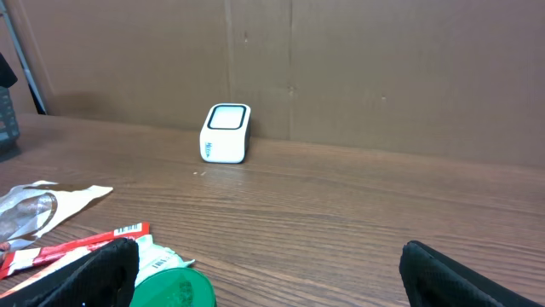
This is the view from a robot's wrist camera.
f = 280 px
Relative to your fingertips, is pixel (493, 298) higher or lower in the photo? lower
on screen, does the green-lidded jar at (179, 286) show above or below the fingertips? below
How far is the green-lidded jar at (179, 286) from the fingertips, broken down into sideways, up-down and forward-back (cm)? left 6.7 cm, down 10.1 cm and forward 6.9 cm
